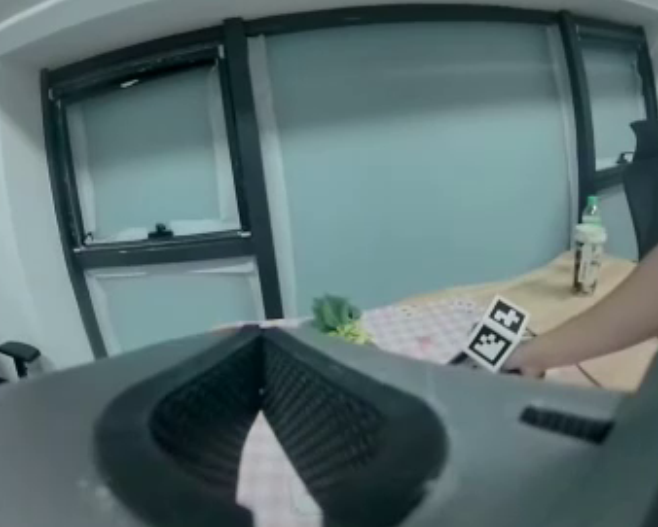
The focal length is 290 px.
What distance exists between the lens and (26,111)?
0.669 meters

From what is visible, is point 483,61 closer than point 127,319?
Yes

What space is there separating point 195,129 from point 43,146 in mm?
700

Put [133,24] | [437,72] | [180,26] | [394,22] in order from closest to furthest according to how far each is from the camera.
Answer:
[133,24], [180,26], [394,22], [437,72]

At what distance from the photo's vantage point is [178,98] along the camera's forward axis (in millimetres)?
936

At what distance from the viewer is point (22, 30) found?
0.450m

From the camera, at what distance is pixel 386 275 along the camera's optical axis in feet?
4.430

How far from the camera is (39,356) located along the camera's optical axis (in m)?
0.876

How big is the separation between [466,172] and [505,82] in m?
0.467

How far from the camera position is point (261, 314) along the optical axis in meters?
1.280

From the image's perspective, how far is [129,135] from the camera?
0.958 m

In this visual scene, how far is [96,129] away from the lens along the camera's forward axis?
0.920 meters

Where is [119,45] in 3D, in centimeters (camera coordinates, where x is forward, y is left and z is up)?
(74.6, 81.3, 83.1)

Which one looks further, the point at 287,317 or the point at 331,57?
the point at 287,317

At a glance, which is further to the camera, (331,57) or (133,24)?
(331,57)

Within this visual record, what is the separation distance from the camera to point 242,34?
2.704 ft

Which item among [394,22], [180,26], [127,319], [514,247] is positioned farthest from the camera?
[514,247]

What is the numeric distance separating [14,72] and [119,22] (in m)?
0.534

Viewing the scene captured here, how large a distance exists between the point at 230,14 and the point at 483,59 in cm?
111.3

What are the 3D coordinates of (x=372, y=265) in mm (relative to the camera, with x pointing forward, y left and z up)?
(1323, -191, -11)

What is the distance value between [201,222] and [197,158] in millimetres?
274

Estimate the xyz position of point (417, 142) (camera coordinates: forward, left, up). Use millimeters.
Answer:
(1158, -386, 483)

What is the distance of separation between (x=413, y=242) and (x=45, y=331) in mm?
1588
